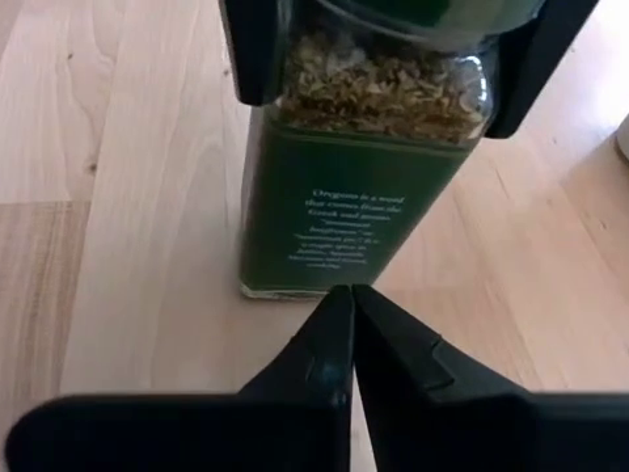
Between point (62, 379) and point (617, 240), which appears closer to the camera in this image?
point (62, 379)

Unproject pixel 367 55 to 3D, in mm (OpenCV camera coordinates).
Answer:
(8, -28, 66)

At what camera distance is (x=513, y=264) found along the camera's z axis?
0.165m

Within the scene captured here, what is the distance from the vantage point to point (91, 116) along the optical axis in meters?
0.174

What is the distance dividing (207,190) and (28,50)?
0.382ft

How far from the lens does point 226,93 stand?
0.637 ft

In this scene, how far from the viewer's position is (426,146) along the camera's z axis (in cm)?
7.5

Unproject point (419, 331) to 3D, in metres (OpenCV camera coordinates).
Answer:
(0.019, 0.017, 0.078)

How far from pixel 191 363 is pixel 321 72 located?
9.6 cm

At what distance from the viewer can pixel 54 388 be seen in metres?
0.117

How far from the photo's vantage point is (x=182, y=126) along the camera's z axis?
17.9cm

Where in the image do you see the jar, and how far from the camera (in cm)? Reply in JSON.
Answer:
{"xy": [319, 283], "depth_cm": 12.0}

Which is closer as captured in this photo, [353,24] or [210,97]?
[353,24]

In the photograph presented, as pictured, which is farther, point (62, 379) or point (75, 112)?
point (75, 112)

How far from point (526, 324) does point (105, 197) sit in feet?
0.517

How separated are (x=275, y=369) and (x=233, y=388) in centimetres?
6.7

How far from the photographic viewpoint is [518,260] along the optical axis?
0.166 metres

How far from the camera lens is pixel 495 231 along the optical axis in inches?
6.79
